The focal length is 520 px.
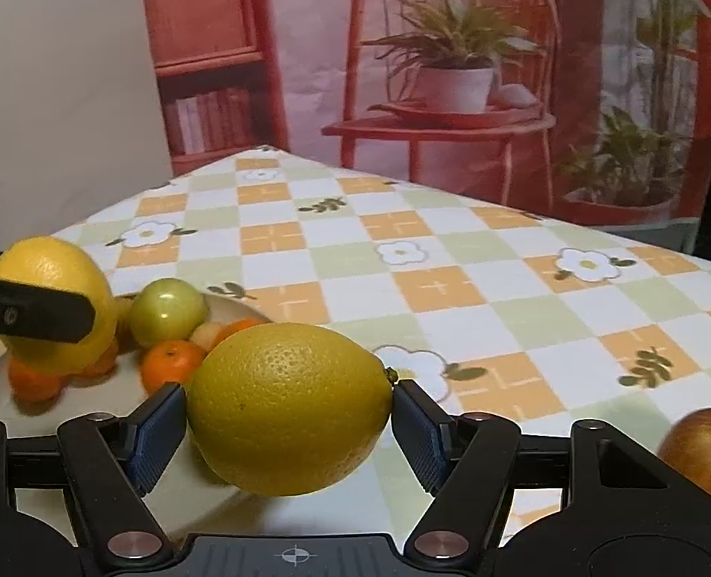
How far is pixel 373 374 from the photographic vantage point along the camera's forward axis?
0.138 meters

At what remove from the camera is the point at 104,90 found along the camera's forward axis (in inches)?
40.86

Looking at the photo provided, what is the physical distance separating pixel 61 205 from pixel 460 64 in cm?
100.0

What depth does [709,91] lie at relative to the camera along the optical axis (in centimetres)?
94.8

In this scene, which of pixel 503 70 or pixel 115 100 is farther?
pixel 115 100

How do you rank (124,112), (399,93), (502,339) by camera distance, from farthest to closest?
(124,112) → (399,93) → (502,339)

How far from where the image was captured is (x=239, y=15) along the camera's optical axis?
75.7cm

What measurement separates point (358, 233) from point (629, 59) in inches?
33.07

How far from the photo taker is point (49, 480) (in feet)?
0.257

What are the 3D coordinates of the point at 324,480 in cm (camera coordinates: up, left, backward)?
(-5.1, 0.7, -13.2)

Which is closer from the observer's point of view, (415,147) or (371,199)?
(371,199)

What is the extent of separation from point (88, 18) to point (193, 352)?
1067 mm

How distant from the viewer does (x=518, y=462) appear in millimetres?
89

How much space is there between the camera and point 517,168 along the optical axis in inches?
38.96

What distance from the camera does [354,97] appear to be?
34.36 inches

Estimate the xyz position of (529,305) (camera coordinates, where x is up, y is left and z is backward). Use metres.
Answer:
(-0.013, -0.123, -0.354)

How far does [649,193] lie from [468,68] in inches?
21.63

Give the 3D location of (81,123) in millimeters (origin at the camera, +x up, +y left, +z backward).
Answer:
(392, 640, -1067)

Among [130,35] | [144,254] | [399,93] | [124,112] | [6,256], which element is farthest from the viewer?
[124,112]

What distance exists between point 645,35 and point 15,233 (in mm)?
1599

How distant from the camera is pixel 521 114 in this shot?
933mm

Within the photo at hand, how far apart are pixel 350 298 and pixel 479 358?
105 mm
